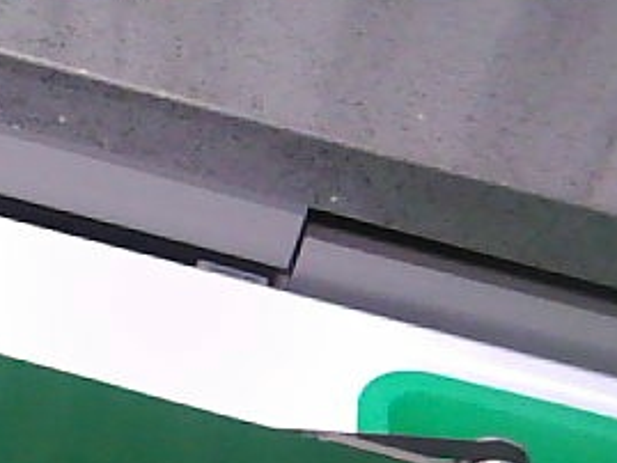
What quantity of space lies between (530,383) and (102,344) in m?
0.221

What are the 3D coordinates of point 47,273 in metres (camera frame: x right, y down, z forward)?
(-0.130, 0.021, 0.553)

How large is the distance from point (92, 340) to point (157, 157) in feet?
0.321

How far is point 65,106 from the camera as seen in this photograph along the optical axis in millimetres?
541

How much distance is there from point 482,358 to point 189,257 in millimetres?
160

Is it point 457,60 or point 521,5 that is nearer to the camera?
point 457,60

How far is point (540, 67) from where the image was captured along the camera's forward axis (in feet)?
2.266

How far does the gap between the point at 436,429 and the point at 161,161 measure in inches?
7.21

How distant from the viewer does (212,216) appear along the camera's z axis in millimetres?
584

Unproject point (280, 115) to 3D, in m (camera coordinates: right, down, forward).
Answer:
(-0.014, -0.056, 0.553)

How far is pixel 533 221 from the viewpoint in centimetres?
56.3

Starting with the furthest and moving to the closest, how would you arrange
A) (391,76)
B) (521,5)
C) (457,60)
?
1. (521,5)
2. (457,60)
3. (391,76)

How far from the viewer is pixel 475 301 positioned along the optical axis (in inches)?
23.86

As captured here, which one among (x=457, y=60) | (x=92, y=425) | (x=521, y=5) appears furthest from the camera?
(x=521, y=5)

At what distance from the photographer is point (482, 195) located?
558 millimetres

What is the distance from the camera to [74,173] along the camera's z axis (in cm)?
57.2

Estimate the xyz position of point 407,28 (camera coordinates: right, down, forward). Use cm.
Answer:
(5.6, -11.8, 68.9)

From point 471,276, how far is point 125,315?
0.591ft

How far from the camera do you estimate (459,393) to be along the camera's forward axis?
51.5 cm

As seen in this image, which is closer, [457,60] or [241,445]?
[241,445]

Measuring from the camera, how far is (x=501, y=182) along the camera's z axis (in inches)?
21.94

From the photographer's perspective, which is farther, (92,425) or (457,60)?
(457,60)
